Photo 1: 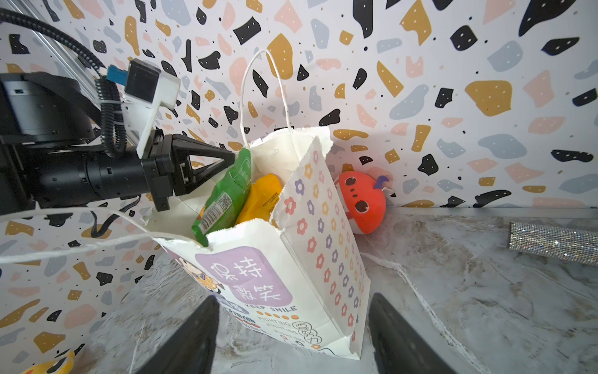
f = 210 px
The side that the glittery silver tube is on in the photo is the right.
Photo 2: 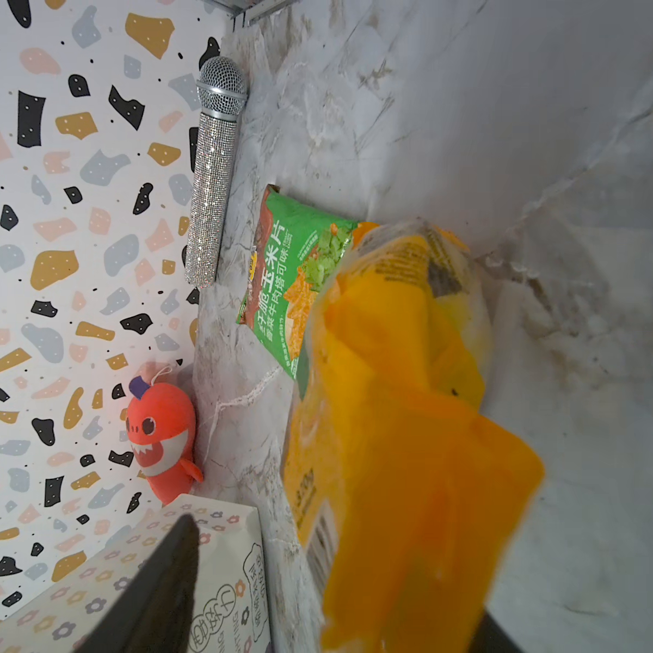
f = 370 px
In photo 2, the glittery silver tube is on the left.
